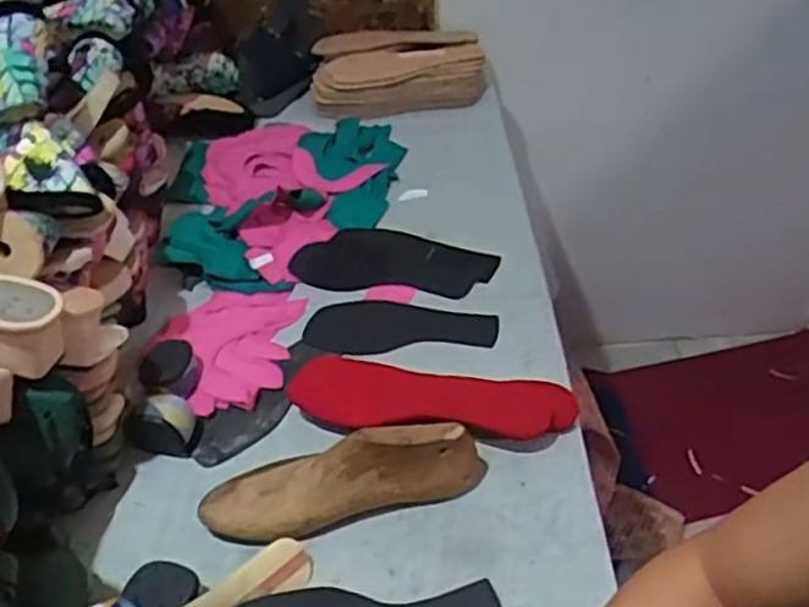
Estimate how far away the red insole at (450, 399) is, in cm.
74.4
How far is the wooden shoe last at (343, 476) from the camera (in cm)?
67.1
